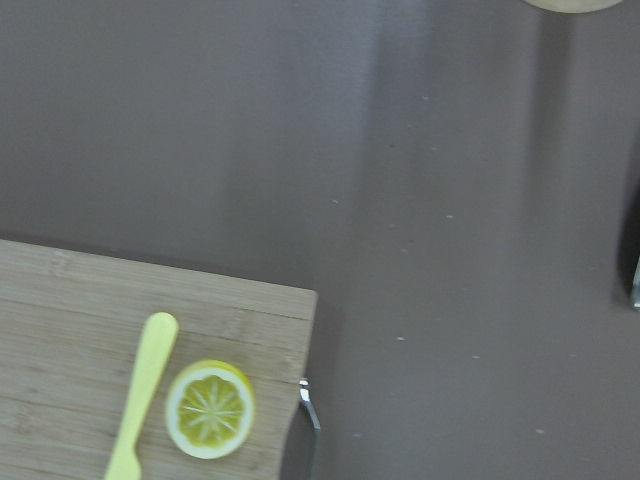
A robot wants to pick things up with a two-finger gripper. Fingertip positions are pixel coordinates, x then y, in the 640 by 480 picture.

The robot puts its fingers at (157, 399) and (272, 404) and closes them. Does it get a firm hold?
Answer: Yes

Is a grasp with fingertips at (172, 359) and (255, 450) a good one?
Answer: Yes

